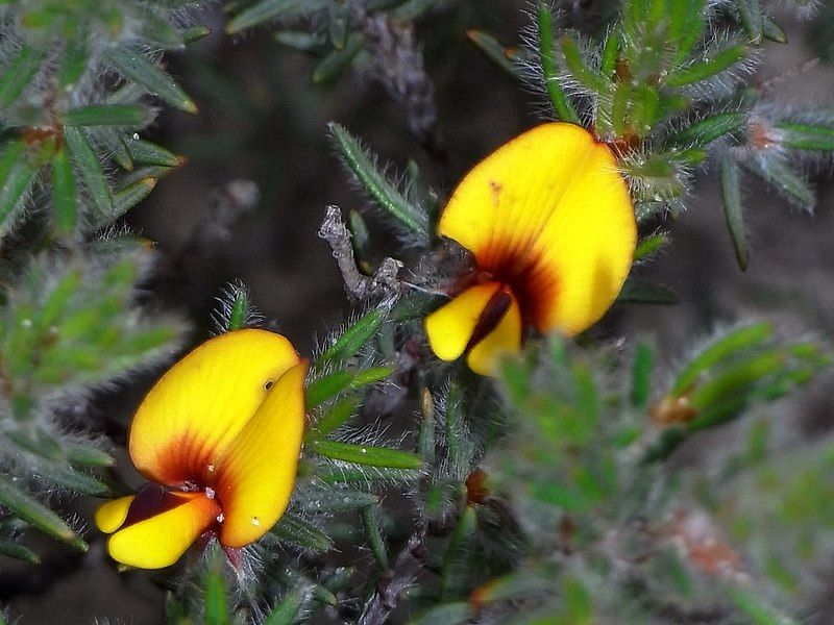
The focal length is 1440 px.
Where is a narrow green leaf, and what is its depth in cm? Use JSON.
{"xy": [378, 183], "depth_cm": 8.4}
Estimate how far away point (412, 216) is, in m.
0.08
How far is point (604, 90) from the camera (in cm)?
7.6
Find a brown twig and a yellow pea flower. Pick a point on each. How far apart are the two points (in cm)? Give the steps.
Brown twig: at (348, 263), depth ≈ 8.0 cm
Yellow pea flower: at (536, 244), depth ≈ 7.4 cm
Offset across the image ≈ 1.0 cm
Depth offset = 8.0 - 7.4 = 0.6 cm
Straight-line distance = √(offset across the image² + depth offset²) = √(1.0² + 0.6²) = 1.2 cm
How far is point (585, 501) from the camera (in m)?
0.06
